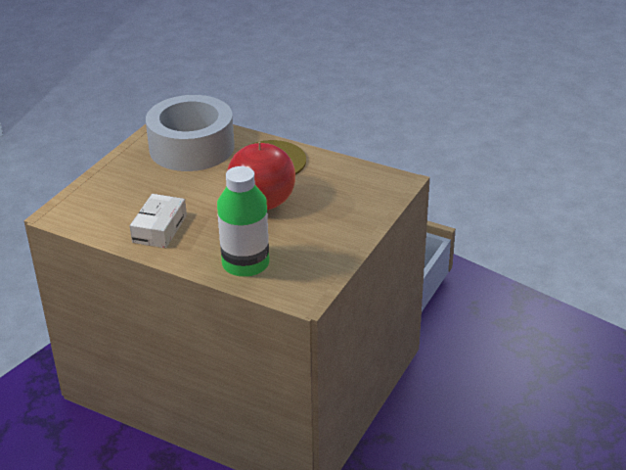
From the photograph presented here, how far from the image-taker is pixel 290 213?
1.263 meters

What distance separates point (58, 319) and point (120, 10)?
11.240 feet

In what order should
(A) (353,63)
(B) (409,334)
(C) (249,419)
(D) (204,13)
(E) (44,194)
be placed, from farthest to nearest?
(D) (204,13) → (A) (353,63) → (E) (44,194) → (B) (409,334) → (C) (249,419)

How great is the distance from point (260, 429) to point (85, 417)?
0.280 meters

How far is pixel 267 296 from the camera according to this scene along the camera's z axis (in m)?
1.142

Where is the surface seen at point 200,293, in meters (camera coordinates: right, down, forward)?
(-0.125, 0.064, 1.169)

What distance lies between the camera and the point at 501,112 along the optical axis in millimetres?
3817

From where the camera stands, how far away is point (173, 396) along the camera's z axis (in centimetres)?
130.2

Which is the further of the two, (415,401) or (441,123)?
(441,123)

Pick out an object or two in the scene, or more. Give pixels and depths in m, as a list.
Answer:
- box (158, 220): 1.212 m

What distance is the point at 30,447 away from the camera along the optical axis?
1.358m

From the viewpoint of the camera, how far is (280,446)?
125.3cm

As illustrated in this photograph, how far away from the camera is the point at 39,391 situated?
1440 millimetres

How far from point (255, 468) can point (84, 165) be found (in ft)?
7.964

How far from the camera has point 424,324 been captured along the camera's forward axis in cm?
153.8

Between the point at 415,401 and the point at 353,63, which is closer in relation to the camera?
the point at 415,401

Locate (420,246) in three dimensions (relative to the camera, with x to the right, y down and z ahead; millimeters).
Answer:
(138, 15, 1364)

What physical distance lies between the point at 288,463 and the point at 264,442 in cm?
3.8
